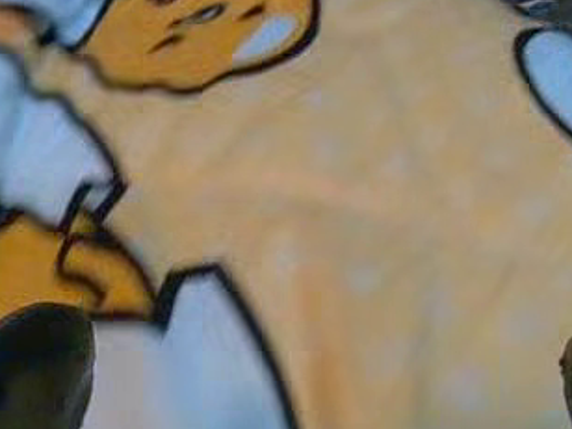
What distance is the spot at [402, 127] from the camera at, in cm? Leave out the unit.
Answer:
26.9
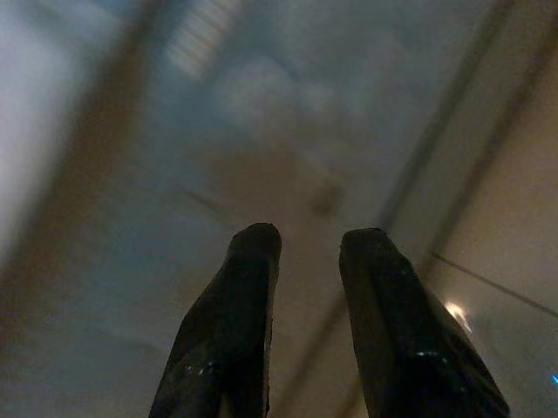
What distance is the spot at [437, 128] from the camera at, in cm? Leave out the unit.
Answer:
28.1
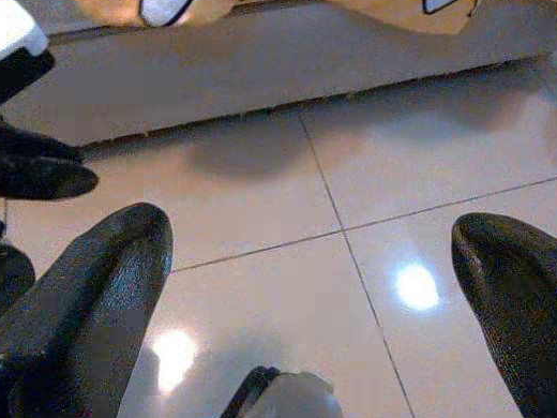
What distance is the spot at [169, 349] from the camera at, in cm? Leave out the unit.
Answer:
68.1
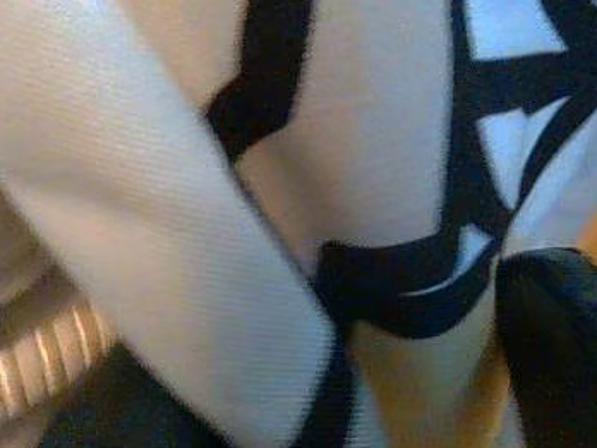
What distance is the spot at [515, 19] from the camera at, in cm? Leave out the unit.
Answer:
7.5
